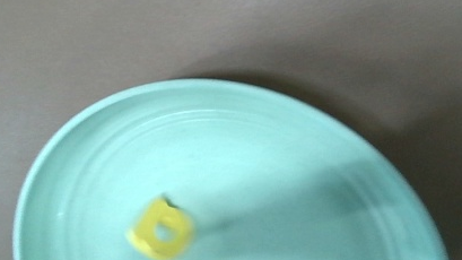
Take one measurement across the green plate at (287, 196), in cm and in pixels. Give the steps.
Real span ≈ 18.4 cm
Edges: (15, 246), (436, 233)
Apparent span = √((436 − 15)² + (246 − 233)²) = 421 px
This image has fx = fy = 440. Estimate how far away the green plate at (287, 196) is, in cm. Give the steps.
Depth = focal length × real span ÷ apparent span = 440 × 18.4 ÷ 421 = 19.2 cm
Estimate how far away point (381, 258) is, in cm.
18.5
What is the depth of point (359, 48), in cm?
17.2
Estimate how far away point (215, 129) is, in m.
0.187
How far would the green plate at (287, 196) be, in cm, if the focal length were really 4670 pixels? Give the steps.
Depth = focal length × real span ÷ apparent span = 4670 × 18.4 ÷ 421 = 204.1 cm
